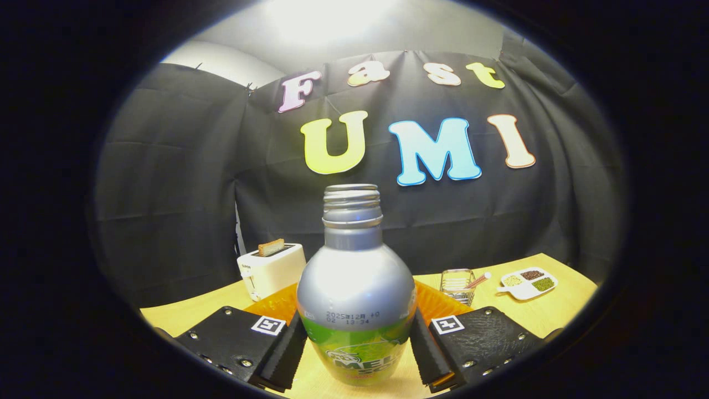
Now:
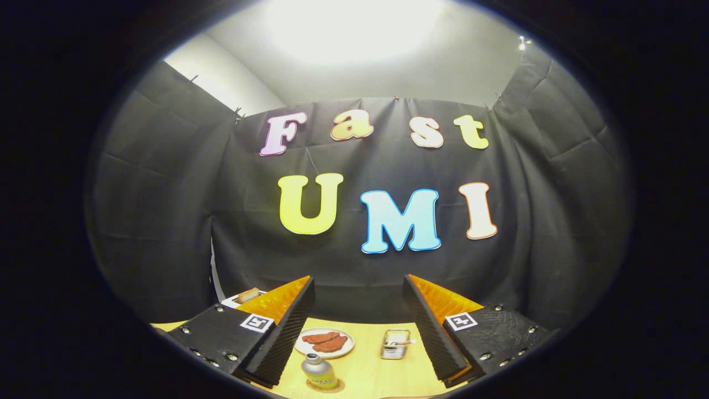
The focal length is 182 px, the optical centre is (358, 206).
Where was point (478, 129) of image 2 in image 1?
[491, 73]
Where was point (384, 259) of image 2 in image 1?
[423, 191]
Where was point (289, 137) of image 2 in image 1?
[306, 92]
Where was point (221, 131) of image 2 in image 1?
[236, 104]
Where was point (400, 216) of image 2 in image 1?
[433, 143]
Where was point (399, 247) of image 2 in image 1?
[437, 176]
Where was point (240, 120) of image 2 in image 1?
[253, 92]
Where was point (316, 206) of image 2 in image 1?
[343, 143]
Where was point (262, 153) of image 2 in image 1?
[281, 110]
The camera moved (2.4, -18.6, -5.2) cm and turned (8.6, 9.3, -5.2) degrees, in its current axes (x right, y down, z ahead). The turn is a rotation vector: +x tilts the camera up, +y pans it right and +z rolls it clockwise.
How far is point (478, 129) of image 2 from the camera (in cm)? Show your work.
Same point in image 1: (491, 73)
Lens distortion: too large to triangulate
Depth: about 75.3 cm
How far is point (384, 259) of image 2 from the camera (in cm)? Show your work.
Same point in image 1: (423, 191)
Lens distortion: too large to triangulate
Depth: about 67.6 cm
